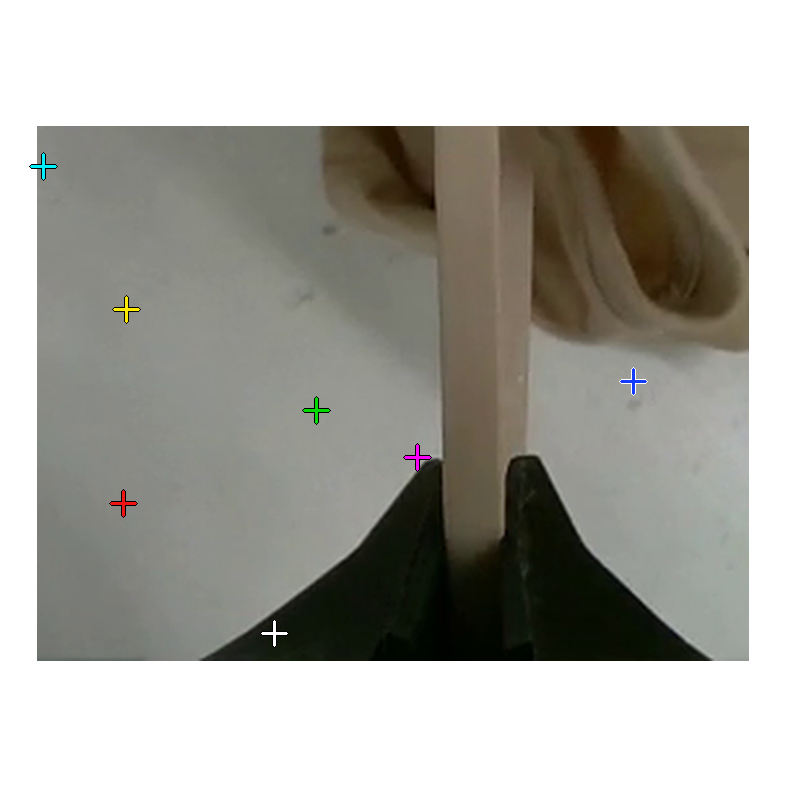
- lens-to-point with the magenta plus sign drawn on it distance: 38 cm
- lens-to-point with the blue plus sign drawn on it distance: 37 cm
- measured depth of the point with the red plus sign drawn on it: 39 cm
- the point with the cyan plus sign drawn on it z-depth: 40 cm
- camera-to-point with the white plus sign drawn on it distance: 9 cm
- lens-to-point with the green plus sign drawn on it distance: 38 cm
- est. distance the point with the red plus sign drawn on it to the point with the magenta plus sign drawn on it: 11 cm
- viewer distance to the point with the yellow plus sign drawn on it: 39 cm
